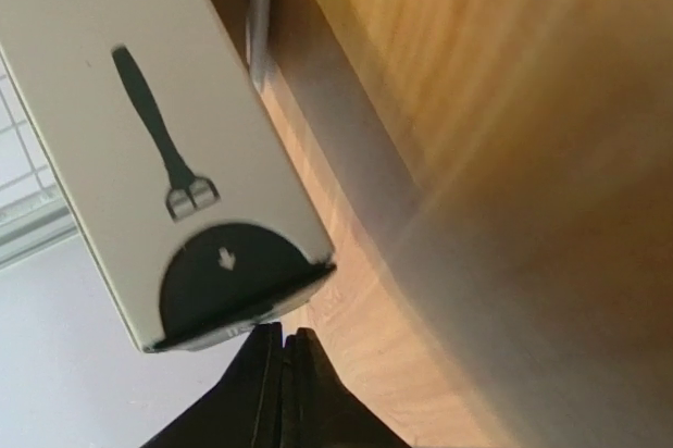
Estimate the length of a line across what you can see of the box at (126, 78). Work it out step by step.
Actual size ~ 3.2 cm
Edge pixels: (34, 123), (224, 32)
Apparent size = sqrt((224 - 34)**2 + (123 - 32)**2) = 211 px
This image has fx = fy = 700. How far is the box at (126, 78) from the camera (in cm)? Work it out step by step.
Depth = focal length * actual size / apparent size = 700 * 3.2 / 211 = 10.6 cm
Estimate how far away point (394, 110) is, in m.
0.10
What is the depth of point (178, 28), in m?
0.11
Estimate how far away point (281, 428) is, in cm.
9.3
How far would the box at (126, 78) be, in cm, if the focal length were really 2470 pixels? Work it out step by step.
Depth = focal length * actual size / apparent size = 2470 * 3.2 / 211 = 37.5 cm
